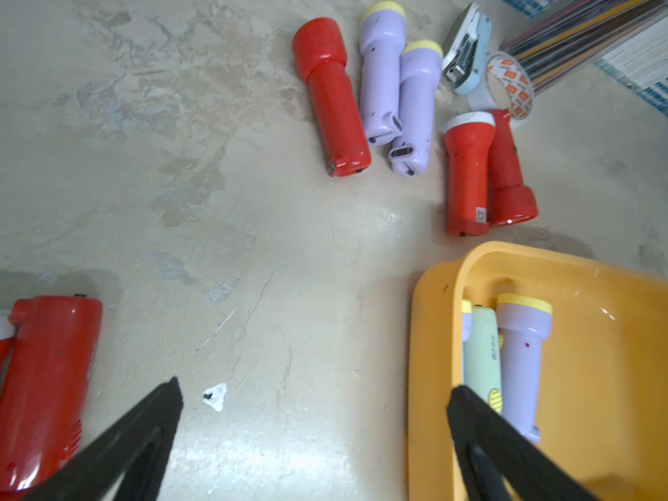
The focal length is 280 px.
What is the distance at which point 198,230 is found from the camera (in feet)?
0.698

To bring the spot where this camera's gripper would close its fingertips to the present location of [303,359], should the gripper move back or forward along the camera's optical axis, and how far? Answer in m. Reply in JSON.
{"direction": "forward", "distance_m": 0.134}

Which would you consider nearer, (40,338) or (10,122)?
(40,338)

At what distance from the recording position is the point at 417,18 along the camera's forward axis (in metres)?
0.343

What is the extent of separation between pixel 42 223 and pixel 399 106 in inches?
11.98

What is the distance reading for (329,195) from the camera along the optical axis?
0.262 meters

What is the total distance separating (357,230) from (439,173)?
0.126m

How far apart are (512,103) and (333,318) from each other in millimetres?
374

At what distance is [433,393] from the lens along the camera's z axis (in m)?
0.217

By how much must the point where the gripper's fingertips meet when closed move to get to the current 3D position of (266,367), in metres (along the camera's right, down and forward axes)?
(-0.048, 0.037, 0.122)

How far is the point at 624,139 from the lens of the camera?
49.4 cm

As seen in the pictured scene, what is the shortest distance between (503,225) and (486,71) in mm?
174

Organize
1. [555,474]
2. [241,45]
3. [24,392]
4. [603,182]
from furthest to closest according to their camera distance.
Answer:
[603,182] > [241,45] > [24,392] > [555,474]

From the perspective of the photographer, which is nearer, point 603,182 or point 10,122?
point 10,122

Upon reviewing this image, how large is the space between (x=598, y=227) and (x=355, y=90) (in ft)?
1.311

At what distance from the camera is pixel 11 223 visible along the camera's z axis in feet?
0.552

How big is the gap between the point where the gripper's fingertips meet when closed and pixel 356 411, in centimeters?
16.7

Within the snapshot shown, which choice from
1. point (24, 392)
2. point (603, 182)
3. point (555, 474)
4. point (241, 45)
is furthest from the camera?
point (603, 182)

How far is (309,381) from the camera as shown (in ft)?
0.755

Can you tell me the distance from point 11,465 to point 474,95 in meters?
0.466

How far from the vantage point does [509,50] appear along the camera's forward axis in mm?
397

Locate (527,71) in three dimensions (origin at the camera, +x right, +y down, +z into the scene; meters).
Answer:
(0.252, -0.220, 0.376)

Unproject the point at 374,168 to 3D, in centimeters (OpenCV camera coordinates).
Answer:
(4.0, -7.8, 28.6)

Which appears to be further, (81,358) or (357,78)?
(357,78)

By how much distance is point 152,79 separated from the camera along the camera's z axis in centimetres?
21.5

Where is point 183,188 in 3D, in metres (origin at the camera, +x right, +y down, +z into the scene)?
(-0.118, -0.045, 0.213)

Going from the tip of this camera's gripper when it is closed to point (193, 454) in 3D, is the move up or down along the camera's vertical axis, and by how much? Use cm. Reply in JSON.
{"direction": "down", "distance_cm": 8.3}
